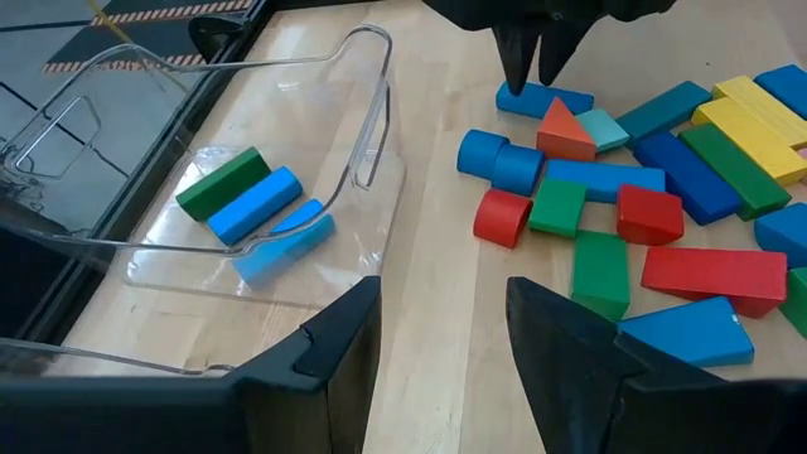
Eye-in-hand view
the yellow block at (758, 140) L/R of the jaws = right
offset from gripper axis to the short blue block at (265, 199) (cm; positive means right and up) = -12, -3
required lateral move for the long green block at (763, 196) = right
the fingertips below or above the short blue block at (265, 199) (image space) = below
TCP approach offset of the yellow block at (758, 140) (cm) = 17
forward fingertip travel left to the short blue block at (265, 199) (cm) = 21
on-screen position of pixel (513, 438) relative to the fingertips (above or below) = below
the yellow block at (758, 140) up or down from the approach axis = up
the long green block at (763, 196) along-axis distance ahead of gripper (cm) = 14
